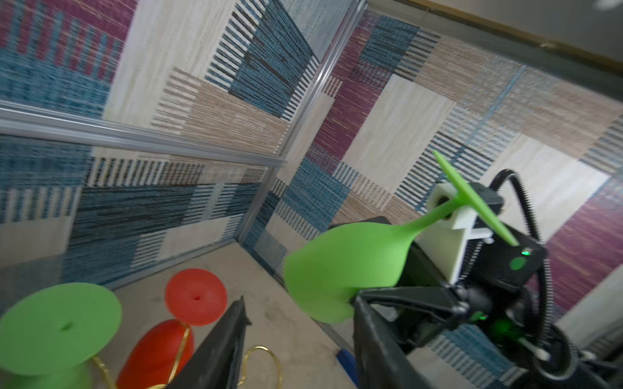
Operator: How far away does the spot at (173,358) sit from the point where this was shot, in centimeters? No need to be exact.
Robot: 28 cm
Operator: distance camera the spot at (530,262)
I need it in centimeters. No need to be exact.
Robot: 23 cm
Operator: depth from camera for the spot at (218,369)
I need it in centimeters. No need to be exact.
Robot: 6 cm
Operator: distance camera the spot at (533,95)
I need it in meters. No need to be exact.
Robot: 0.55 m
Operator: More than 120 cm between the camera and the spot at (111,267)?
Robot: no
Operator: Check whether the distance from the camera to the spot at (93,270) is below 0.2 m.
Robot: no
